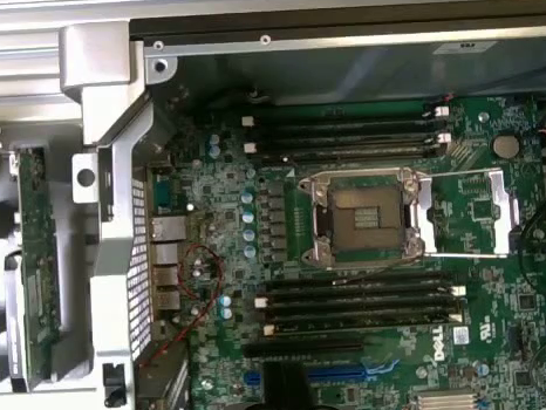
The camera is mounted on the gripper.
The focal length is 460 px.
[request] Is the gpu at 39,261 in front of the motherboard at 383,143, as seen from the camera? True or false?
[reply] true
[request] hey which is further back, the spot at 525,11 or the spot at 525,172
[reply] spot at 525,172
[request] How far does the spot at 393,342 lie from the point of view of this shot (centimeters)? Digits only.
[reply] 36.2
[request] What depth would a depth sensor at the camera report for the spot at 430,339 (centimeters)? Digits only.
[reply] 36.4
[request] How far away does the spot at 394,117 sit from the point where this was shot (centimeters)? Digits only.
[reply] 36.5
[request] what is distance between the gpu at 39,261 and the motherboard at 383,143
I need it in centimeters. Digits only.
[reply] 26.8
